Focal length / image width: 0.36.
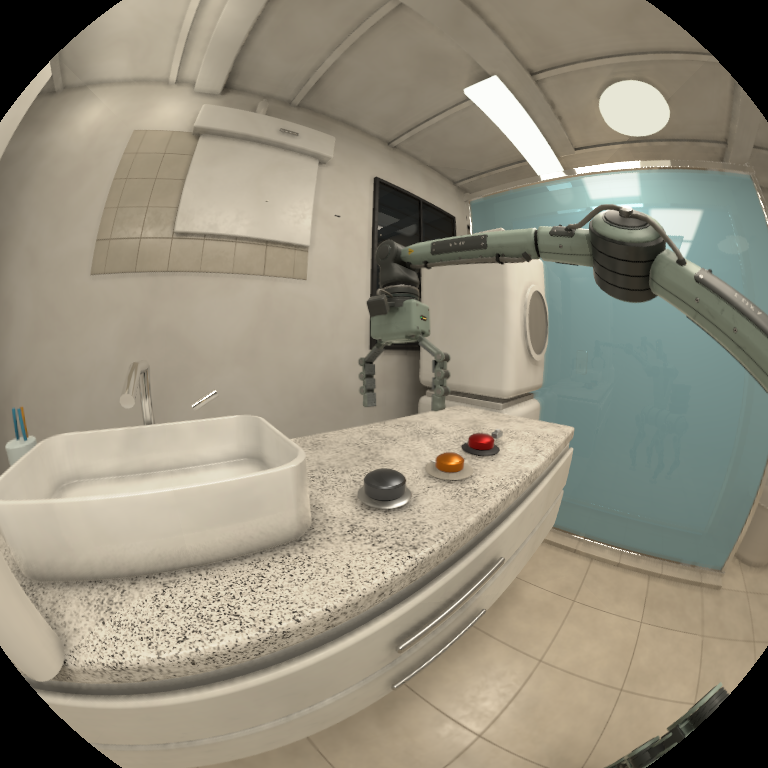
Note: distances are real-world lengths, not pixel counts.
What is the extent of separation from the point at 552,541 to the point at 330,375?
5.356 feet

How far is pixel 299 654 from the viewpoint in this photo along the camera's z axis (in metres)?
0.216

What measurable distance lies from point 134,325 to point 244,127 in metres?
1.053

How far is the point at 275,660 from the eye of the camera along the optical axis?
0.194 m

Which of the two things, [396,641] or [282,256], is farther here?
[282,256]

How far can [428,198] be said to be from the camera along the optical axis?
1.765 meters

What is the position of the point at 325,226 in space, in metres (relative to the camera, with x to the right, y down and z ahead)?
(-0.309, -0.831, 1.298)

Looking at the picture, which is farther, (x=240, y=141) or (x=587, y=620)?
(x=240, y=141)

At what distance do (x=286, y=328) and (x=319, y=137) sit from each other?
3.605 ft

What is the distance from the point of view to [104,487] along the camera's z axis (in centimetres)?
32.6

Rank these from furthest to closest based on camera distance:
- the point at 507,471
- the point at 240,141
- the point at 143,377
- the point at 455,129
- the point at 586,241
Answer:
1. the point at 455,129
2. the point at 240,141
3. the point at 507,471
4. the point at 143,377
5. the point at 586,241

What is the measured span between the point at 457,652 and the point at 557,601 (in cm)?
55.8

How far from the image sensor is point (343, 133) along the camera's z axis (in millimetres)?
1239

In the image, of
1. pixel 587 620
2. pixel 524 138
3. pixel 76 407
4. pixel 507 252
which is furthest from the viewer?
pixel 524 138

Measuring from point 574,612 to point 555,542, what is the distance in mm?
541

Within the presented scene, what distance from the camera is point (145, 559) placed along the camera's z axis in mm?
200

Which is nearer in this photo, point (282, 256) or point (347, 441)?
point (347, 441)

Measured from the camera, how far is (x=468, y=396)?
4.547 ft

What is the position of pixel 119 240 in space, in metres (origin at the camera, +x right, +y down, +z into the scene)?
(-1.080, -0.586, 0.666)

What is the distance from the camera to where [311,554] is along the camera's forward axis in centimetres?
31.7

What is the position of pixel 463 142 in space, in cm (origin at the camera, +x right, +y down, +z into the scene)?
(54.9, -166.8, 137.3)

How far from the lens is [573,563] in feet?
3.558

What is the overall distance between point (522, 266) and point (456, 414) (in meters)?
0.780
